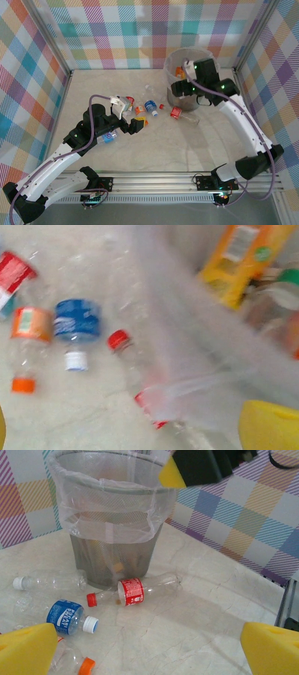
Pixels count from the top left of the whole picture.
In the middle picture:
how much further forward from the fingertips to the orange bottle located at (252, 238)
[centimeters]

~21.5 cm.

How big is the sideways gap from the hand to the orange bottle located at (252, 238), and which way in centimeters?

Right by 12.9 cm.

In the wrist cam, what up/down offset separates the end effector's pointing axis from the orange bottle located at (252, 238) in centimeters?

Up by 0.7 cm.

